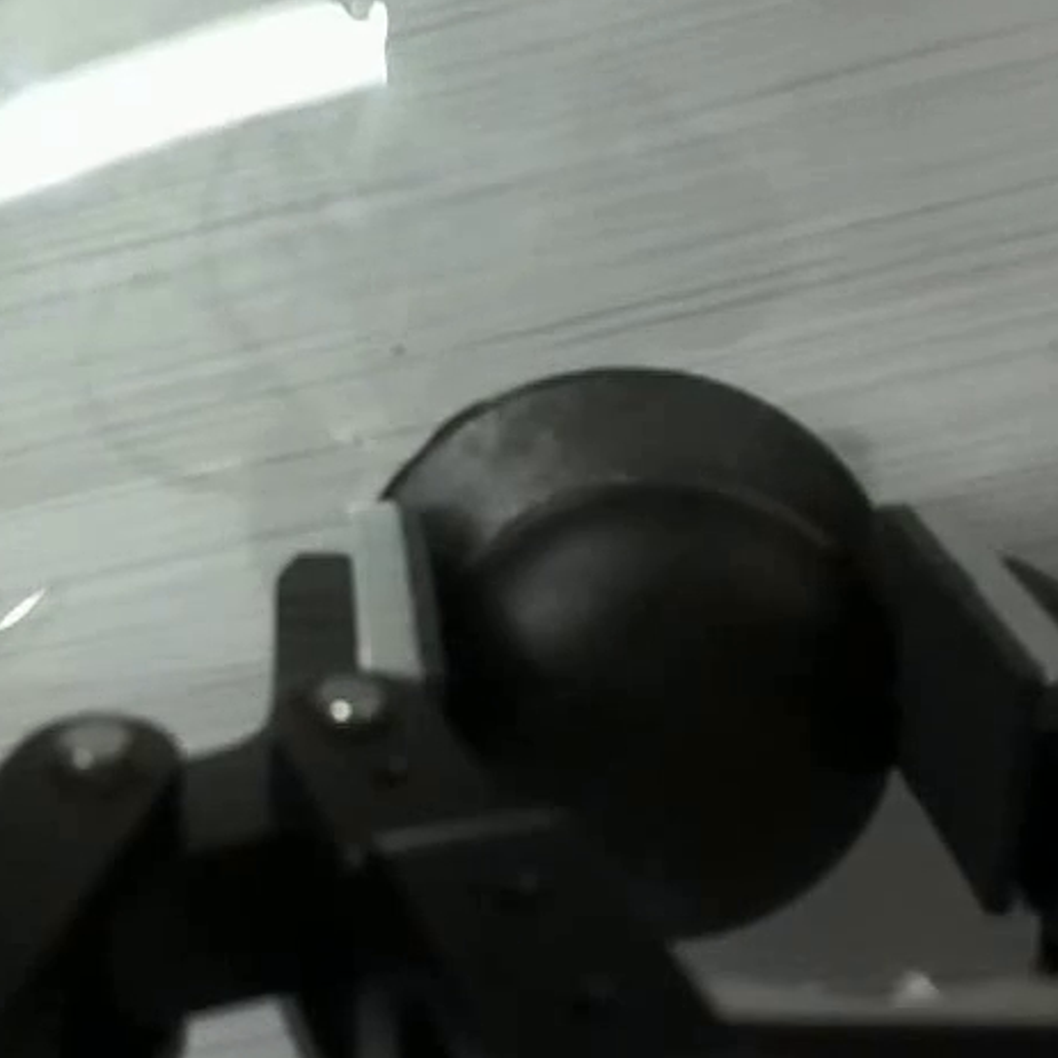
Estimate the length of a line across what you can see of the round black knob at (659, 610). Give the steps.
Physical size: about 5.5 cm
Endpoints: (589, 372), (751, 919)
Apparent size = sqrt((751 - 589)^2 + (919 - 372)^2) = 570 px
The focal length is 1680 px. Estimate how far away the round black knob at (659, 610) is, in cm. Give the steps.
Depth = focal length * physical size / apparent size = 1680 * 5.5 / 570 = 16.2 cm
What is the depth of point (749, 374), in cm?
21.8
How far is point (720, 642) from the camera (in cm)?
15.4
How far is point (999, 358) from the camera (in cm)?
21.5
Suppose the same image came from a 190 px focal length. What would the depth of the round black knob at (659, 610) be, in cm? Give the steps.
Depth = focal length * physical size / apparent size = 190 * 5.5 / 570 = 1.8 cm
